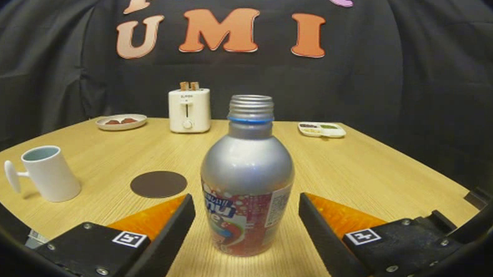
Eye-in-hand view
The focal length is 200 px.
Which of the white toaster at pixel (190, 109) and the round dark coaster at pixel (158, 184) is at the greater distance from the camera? The more distant is the white toaster.
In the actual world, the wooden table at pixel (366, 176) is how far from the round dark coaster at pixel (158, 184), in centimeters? approx 40.3 centimeters
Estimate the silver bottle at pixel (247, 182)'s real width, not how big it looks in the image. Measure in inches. Something like 2.7 inches.
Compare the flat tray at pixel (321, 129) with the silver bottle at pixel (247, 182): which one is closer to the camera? The silver bottle is closest.
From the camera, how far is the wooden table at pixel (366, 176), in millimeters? Around 356 millimeters.
